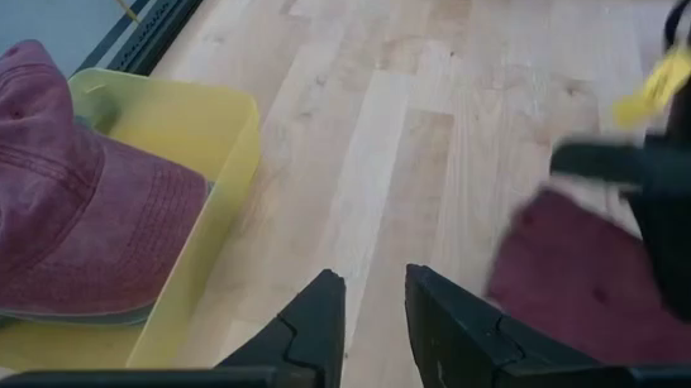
How far from the camera would you say the spot at (446, 119) is?

~421 mm

i need the depth for the spot at (519, 295)

~312 mm

In terms of distance to the camera, which is greater: the spot at (225, 57) or the spot at (275, 357)?

the spot at (225, 57)

Looking at this photo, what's the depth of the spot at (211, 29)?

~512 mm

Could you work out the distance between the spot at (225, 57) and the spot at (275, 357)?

~479 mm

Camera-to-spot at (280, 195) range?

~376 mm

How far does the spot at (211, 29) sit from the spot at (519, 295)?

~458 mm

